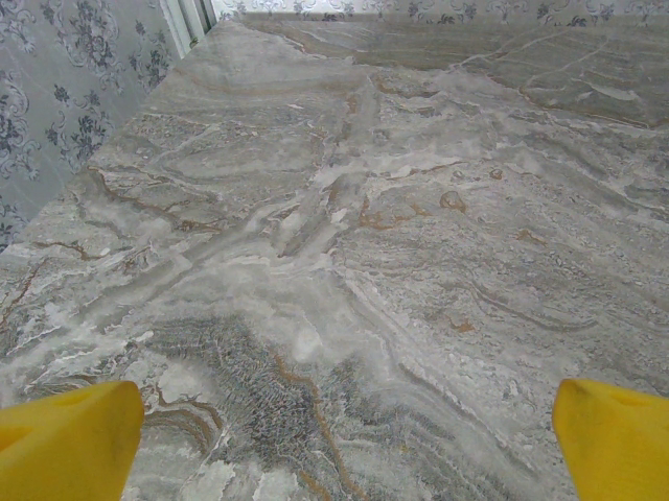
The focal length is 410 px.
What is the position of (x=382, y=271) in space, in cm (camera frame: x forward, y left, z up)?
(19.4, -2.0, -1.0)

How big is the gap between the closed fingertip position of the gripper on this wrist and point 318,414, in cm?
6.7

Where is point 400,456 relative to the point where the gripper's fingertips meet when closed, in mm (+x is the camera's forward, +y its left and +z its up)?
(50, -20, -37)

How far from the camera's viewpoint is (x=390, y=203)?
8.74 inches

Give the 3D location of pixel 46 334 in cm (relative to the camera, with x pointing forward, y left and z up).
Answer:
(18.6, 13.4, -3.8)

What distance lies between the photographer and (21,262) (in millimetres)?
215

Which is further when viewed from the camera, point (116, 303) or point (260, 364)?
point (116, 303)

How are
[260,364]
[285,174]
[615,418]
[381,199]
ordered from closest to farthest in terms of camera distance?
[615,418], [260,364], [381,199], [285,174]

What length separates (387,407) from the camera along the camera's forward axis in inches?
6.05

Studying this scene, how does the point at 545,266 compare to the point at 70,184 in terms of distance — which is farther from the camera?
the point at 70,184

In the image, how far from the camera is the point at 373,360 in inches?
6.53

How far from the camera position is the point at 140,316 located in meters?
0.188

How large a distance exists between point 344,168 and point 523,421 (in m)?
0.160

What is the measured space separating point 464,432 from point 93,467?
0.117m

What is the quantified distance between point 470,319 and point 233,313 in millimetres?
104

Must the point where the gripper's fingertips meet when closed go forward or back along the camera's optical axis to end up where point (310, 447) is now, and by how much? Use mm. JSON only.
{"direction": "forward", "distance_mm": 54}

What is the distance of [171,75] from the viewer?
336 millimetres

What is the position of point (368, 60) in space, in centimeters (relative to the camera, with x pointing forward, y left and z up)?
(32.6, -2.3, 15.3)

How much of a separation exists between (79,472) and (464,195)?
0.655 feet

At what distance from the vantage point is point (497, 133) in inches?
10.00

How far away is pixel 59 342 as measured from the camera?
18.2 cm

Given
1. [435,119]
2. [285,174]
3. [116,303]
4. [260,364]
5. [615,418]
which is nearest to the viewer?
[615,418]

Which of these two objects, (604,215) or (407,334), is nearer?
(407,334)

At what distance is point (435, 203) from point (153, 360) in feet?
0.512

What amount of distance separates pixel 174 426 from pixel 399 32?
1.132 ft

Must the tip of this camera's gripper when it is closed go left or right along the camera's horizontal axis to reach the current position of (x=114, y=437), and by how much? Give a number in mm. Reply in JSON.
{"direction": "left", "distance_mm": 48}

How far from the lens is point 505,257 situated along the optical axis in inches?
7.61
